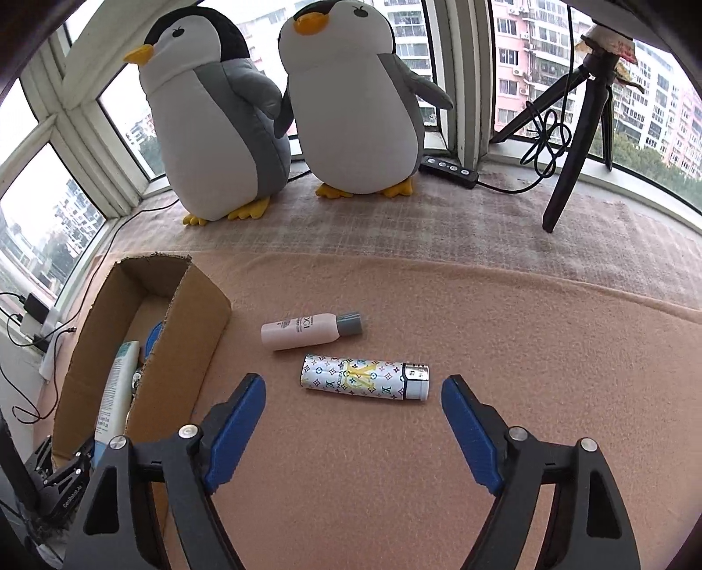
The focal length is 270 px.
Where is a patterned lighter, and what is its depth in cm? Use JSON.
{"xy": [376, 379], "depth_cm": 15.9}
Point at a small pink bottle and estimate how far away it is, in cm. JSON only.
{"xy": [318, 329], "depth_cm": 17.8}
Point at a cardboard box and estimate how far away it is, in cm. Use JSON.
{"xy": [147, 290], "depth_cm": 25.7}
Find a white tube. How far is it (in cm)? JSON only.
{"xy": [130, 351], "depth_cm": 20.0}
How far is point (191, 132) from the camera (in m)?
0.207
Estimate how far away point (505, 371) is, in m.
0.152
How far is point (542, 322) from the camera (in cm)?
16.1
